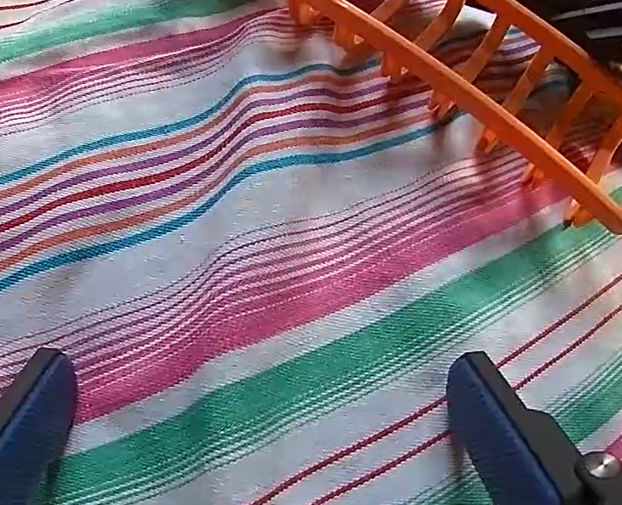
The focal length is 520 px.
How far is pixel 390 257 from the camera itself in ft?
0.447

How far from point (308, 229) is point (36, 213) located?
0.238ft

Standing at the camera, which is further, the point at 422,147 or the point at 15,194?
the point at 422,147

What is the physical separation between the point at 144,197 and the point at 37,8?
0.092m

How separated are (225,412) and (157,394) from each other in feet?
0.052

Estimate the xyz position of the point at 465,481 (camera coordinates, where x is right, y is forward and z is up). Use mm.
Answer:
(38, 115, -56)

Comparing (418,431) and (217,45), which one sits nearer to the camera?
(418,431)

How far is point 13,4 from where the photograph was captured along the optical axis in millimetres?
152

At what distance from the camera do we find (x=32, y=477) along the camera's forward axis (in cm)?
8.4

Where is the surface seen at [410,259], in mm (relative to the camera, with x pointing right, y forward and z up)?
(26, 137, -2)

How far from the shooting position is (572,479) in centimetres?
7.3

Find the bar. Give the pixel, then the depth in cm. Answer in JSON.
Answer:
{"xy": [460, 49], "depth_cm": 17.5}

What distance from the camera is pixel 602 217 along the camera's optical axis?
0.444 feet

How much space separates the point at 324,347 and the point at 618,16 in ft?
0.440

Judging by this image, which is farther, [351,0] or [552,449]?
[351,0]

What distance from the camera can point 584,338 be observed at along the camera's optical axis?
0.136m

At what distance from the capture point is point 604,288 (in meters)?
0.144

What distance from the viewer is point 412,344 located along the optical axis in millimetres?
127
